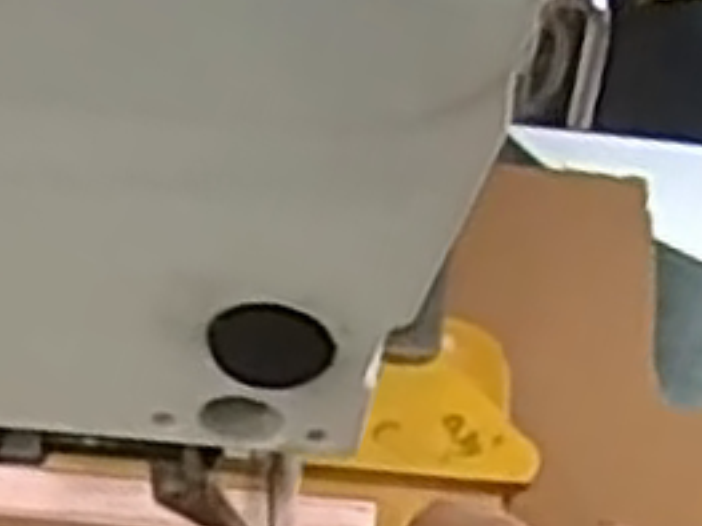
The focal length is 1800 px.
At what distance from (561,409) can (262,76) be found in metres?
0.190

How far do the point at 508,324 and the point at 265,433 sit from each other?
128 millimetres

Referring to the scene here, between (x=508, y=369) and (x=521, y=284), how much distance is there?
1.04 inches

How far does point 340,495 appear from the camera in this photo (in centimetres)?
36.8

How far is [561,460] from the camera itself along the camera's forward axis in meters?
0.378

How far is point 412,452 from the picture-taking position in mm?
372

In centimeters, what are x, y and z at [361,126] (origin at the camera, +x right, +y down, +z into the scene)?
(0.1, -1.6, 21.9)

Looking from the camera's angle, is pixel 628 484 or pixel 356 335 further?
pixel 628 484

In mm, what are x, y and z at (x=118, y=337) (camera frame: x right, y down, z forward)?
(-34, 11, 269)

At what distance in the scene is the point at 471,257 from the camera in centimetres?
41.2

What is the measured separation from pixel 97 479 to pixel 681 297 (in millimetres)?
141

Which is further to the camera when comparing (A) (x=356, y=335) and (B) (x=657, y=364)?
(B) (x=657, y=364)

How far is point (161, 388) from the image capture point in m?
0.278

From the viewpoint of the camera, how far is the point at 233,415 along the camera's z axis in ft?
0.928

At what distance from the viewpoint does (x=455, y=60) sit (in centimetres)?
20.9

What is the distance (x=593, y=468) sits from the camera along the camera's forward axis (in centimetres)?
37.8

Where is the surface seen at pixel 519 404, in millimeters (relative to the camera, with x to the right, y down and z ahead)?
(36, 31, 387)

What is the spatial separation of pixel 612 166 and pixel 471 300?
60 mm

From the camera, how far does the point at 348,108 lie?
8.51 inches
